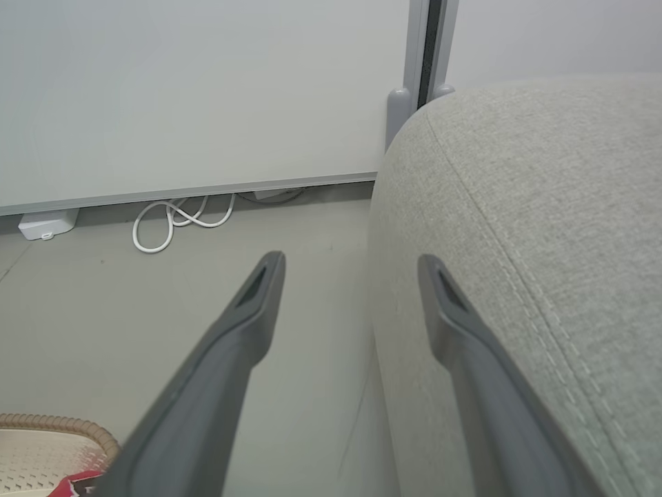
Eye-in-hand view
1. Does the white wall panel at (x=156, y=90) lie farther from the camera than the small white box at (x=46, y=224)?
Nope
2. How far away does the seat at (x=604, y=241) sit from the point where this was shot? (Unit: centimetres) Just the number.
12.8
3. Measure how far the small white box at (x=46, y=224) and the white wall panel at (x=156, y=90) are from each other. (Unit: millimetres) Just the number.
392
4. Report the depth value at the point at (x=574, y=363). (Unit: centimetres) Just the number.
10.8
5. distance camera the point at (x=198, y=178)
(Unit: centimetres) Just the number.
64.7
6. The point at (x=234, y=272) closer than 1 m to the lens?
Yep
